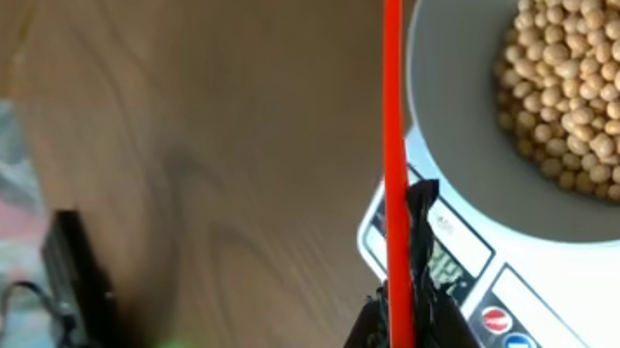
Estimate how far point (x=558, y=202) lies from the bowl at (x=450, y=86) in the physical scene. It's about 5.6cm.
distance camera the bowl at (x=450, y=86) Somewhere near 19.8cm.
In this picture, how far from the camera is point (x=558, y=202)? Somewhere near 17.8cm.
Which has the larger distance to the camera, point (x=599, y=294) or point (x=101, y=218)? I'd go with point (x=101, y=218).
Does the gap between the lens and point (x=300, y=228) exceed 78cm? No.
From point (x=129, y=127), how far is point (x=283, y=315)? Straight line: 28.5cm.
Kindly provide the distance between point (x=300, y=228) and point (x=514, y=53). They're about 20.1cm apart.
